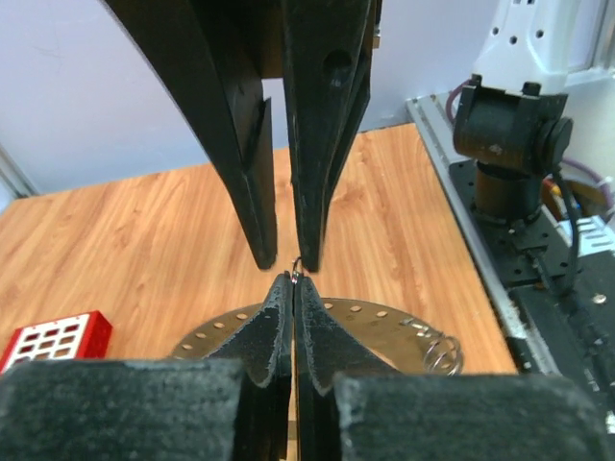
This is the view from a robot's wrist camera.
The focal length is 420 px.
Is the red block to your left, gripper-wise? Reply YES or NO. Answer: YES
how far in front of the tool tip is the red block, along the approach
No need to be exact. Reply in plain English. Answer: Looks like 10 centimeters.
